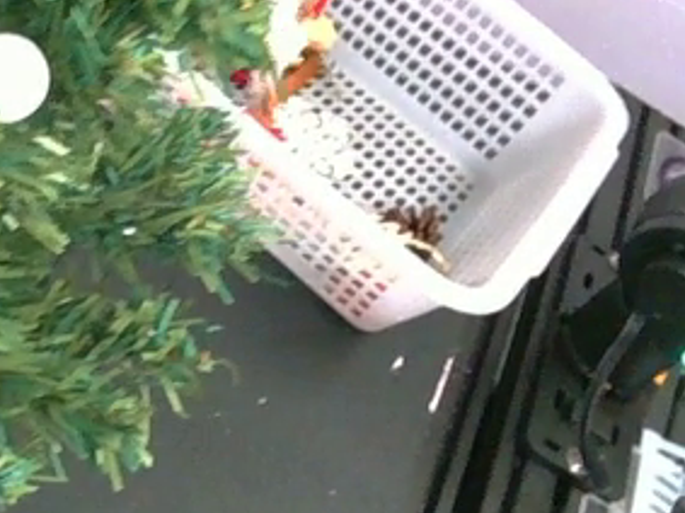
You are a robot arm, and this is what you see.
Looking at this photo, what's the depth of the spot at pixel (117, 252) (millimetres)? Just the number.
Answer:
253
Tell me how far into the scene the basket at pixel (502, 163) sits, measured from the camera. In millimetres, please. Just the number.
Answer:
687
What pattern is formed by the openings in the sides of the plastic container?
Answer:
A grid of small holes
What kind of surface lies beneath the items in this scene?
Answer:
A dark grey, flat surface
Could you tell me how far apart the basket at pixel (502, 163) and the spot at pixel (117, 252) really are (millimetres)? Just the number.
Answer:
471
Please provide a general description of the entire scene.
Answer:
A white perforated plastic basket holding a pine cone and several colourful decorations stands on a dark surface. Green artificial foliage with a white round ornament fills the left side of the image. Black equipment with a cable is visible at the right edge.
